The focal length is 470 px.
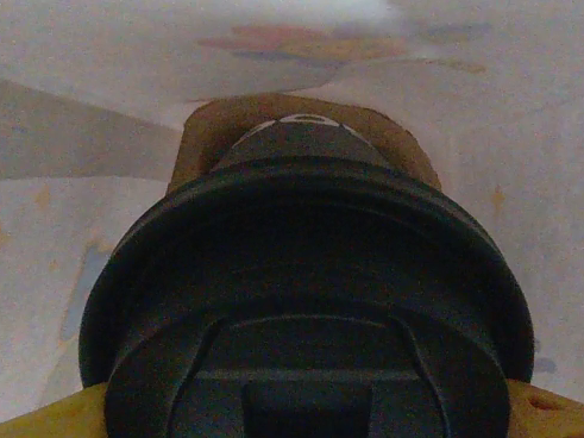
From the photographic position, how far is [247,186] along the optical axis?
8.2 cm

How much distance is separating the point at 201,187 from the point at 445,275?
46mm

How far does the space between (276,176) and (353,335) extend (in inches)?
1.18

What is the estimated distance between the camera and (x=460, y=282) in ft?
0.278

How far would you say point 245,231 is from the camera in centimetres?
8.4

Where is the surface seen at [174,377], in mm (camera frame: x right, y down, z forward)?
(-19, 25, 74)

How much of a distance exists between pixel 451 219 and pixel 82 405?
7.4 centimetres

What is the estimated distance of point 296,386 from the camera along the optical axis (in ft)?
0.247

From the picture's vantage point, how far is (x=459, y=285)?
8.4 cm

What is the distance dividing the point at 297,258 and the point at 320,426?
0.029m

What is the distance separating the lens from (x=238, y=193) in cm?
8.3

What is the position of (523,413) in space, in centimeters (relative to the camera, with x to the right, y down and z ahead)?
(3.8, 3.2, 7.5)

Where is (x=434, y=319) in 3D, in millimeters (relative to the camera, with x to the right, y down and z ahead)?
(22, 16, 71)

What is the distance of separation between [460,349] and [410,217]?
26mm

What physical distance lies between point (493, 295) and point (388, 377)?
3.2 cm

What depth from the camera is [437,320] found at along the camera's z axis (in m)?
0.071

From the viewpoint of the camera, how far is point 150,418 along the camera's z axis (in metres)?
0.075

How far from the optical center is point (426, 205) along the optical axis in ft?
0.278
